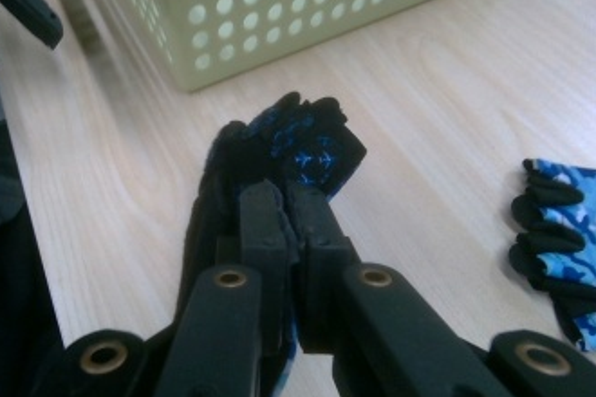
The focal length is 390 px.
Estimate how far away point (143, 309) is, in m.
0.176
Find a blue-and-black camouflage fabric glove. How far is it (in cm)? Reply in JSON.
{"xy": [568, 253], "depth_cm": 17.2}
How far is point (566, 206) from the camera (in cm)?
18.3
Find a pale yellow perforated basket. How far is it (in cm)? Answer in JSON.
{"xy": [226, 20], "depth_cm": 20.2}
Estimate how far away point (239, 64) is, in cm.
23.4
